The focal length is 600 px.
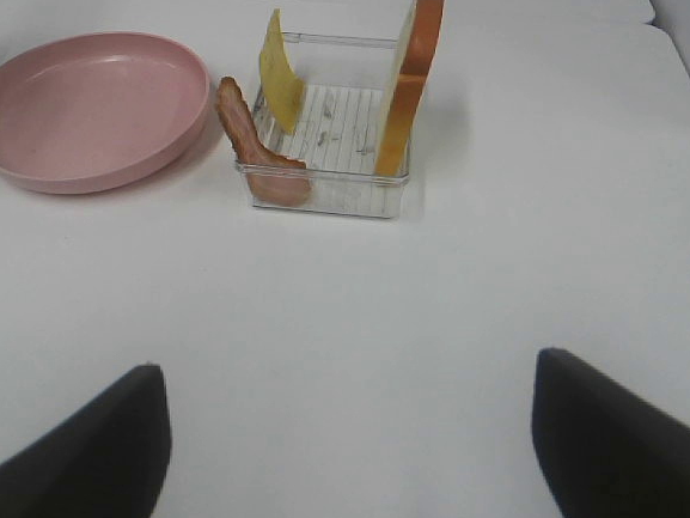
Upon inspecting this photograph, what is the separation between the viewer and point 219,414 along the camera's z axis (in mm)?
373

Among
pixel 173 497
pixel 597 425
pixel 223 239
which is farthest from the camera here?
pixel 223 239

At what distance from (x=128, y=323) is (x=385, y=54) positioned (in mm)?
330

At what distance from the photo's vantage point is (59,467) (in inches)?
3.26

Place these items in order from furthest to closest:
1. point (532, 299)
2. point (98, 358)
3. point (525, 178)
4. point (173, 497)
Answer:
point (525, 178), point (532, 299), point (98, 358), point (173, 497)

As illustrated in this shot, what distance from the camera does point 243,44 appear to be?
2.045 feet

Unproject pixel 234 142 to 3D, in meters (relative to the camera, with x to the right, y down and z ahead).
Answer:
(-0.082, -0.086, 0.441)

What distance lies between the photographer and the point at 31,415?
371mm

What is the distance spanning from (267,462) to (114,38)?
0.443 m

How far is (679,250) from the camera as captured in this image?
46.1 centimetres

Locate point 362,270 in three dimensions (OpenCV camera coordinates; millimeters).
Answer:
(13, 9, 444)

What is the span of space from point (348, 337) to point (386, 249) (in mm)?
84

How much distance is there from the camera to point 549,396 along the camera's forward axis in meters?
0.110

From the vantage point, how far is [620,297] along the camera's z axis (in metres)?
0.432

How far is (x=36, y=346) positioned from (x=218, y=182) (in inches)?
7.29

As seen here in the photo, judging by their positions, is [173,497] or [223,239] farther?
[223,239]

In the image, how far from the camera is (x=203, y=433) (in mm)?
365

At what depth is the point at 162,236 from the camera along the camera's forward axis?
1.516 feet

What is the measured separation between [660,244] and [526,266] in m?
0.109

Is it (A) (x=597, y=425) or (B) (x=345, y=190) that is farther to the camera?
(B) (x=345, y=190)

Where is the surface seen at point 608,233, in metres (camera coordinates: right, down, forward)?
(0.205, -0.020, 0.470)

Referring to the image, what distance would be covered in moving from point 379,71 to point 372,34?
95 millimetres

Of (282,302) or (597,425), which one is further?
(282,302)
